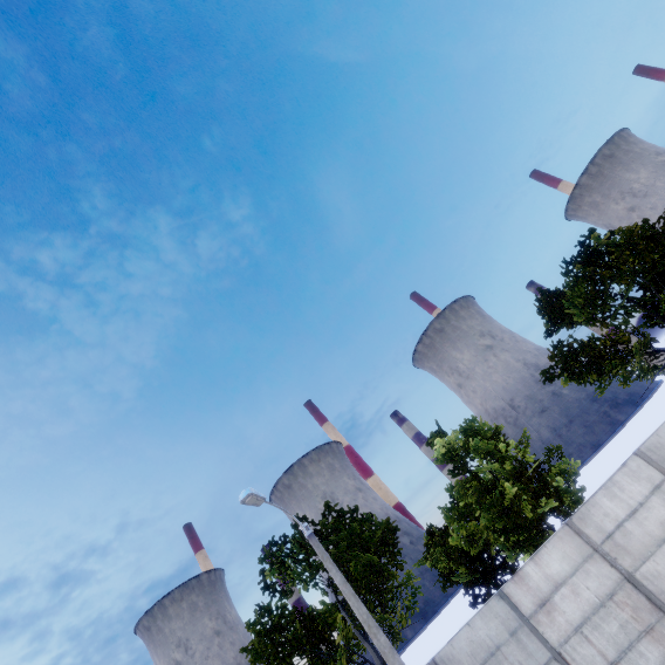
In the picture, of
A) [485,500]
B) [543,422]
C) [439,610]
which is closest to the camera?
[485,500]

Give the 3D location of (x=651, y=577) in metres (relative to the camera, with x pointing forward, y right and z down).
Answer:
(9.51, 8.58, 6.60)

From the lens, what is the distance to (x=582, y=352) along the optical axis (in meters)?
15.4

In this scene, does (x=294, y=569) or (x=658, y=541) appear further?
(x=294, y=569)

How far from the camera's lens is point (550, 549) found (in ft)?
34.7

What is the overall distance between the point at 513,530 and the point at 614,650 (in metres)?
3.43

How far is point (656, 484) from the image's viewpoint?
10236 mm

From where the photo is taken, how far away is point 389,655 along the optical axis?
9942mm

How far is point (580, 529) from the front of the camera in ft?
34.3

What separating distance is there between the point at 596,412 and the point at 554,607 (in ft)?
241

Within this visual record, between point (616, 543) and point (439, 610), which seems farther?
point (439, 610)

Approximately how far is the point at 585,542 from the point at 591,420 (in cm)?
7192

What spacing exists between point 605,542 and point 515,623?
136 inches

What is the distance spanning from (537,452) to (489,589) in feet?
231

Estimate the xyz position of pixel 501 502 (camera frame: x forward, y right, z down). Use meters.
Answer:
(12.25, 5.76, 5.80)

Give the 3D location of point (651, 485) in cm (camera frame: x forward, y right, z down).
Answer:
(1027, 915, 440)

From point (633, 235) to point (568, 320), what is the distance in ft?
13.2

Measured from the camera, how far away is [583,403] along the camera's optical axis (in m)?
71.1

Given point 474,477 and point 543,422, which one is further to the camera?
point 543,422

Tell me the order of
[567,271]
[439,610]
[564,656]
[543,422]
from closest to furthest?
[564,656] → [567,271] → [439,610] → [543,422]

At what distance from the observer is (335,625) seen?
46.4 feet

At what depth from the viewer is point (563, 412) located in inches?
2839

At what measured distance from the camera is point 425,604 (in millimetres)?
68023
